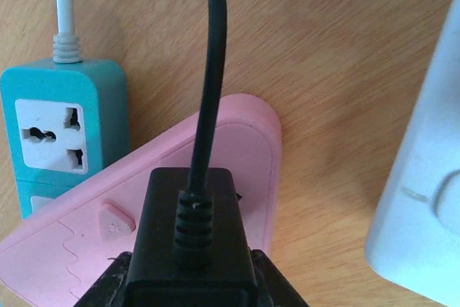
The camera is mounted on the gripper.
Operator: If this image were projected onto a see-through screen, is the teal power strip at (x=65, y=109) on the right or left for viewers behind the screen?
Robot: right
Operator: Relative to the pink power strip at (x=49, y=261), is a leftward gripper move in the camera view a move toward or away from it?
Robot: toward
